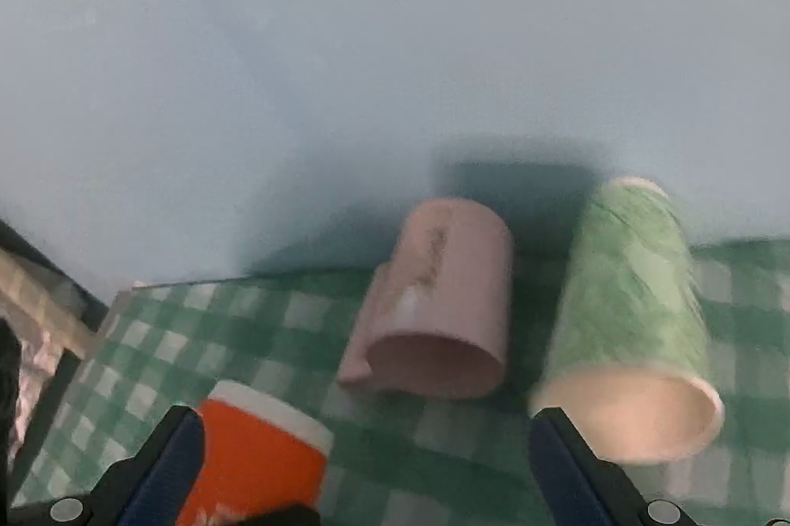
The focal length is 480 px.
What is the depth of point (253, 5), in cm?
20.8
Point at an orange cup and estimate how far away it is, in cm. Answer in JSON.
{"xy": [268, 452], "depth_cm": 17.0}
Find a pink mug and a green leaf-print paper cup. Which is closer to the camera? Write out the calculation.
Pink mug: pixel (431, 323), depth ≈ 21.5 cm
Green leaf-print paper cup: pixel (627, 348), depth ≈ 15.4 cm
Compare the depths: 15.4 < 21.5
Answer: green leaf-print paper cup
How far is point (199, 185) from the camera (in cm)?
34.2
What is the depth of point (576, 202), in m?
0.26
